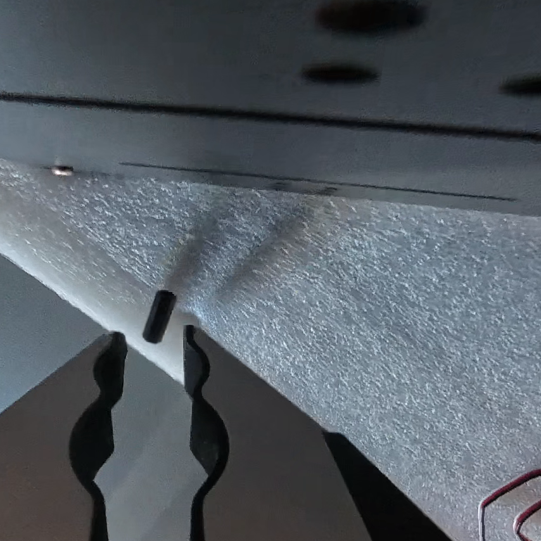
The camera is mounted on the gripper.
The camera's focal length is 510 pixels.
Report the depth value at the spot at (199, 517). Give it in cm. 7.2 cm.
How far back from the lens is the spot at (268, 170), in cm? 8.9 cm.
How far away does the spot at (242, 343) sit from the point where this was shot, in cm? 15.9 cm.
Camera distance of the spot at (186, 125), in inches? 2.0 in.
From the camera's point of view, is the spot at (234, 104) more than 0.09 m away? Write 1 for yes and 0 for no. 0
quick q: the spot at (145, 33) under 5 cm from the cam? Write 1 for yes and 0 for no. 1
